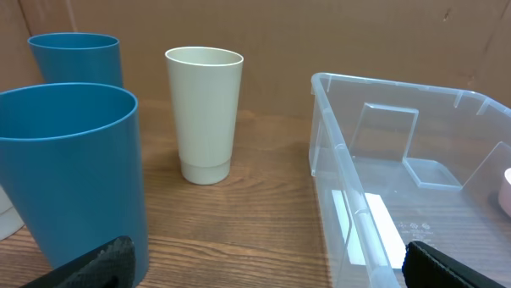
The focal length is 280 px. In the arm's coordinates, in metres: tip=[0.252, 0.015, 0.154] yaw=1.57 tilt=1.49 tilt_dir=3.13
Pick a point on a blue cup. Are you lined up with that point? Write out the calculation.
Blue cup: at (78, 56)
Where the gripper would land, going straight down: below the picture
Error right in the picture ~ -0.207 m
Error up in the picture ~ 0.238 m
Picture right, in the arm's axes = (cos(yaw), sin(yaw)) = (cos(1.57), sin(1.57)) = (0.001, 1.000)
Picture up, in the arm's axes = (-sin(yaw), cos(yaw)) = (-1.000, 0.001)
Move = error right * picture right + error up * picture up = -0.207 * (0.001, 1.000) + 0.238 * (-1.000, 0.001) = (-0.238, -0.207) m
Goal = tip + move = (0.252, 0.015) + (-0.238, -0.207) = (0.014, -0.192) m
Length of the move = sqrt((-0.238)**2 + (-0.207)**2) = 0.315 m
Lined up (within 0.02 m)? 0.315 >= 0.02, so no
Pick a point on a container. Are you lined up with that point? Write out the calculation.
Container: at (418, 144)
Where the gripper would land, going straight down: below the picture
Error right in the picture ~ 0.256 m
Error up in the picture ~ 0.329 m
Picture right, in the arm's axes = (cos(yaw), sin(yaw)) = (cos(1.57), sin(1.57)) = (0.001, 1.000)
Picture up, in the arm's axes = (-sin(yaw), cos(yaw)) = (-1.000, 0.001)
Move = error right * picture right + error up * picture up = 0.256 * (0.001, 1.000) + 0.329 * (-1.000, 0.001) = (-0.329, 0.256) m
Goal = tip + move = (0.252, 0.015) + (-0.329, 0.256) = (-0.077, 0.271) m
Length of the move = sqrt((-0.329)**2 + 0.256**2) = 0.417 m
Lined up (within 0.02 m)? 0.417 >= 0.02, so no
